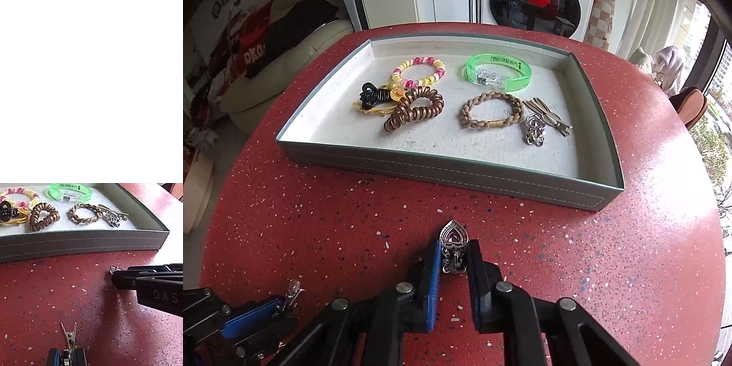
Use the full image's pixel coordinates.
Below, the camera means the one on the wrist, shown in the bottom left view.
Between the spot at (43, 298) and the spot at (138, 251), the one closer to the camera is the spot at (43, 298).
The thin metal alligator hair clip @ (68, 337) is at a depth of 6.0 inches.
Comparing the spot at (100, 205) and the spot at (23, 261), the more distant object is the spot at (100, 205).
